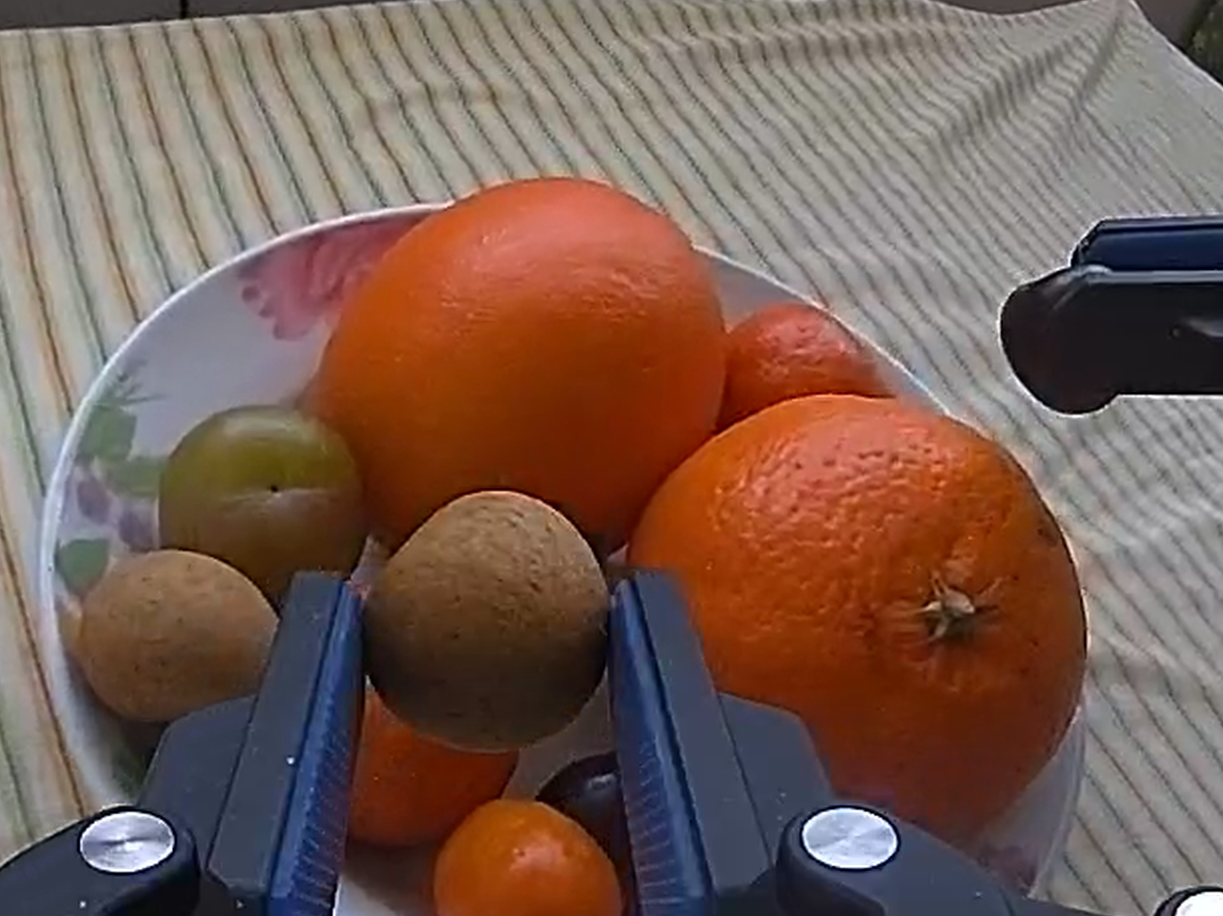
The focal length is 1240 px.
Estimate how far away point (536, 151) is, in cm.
32.9
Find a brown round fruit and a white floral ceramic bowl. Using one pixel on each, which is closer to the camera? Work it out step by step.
Brown round fruit: at (494, 602), depth ≈ 11.6 cm
White floral ceramic bowl: at (237, 339), depth ≈ 22.1 cm
Compare the depths: 11.6 < 22.1
Closer to the camera: brown round fruit
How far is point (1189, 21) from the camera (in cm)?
83.3
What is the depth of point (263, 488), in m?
0.175
